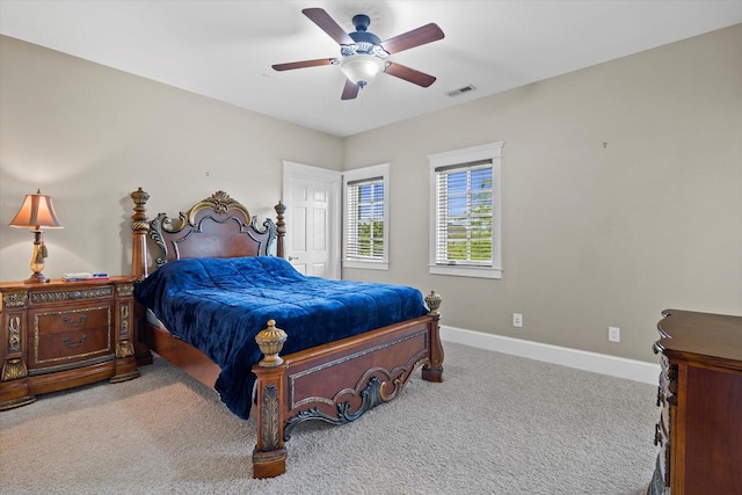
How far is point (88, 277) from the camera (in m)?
2.958
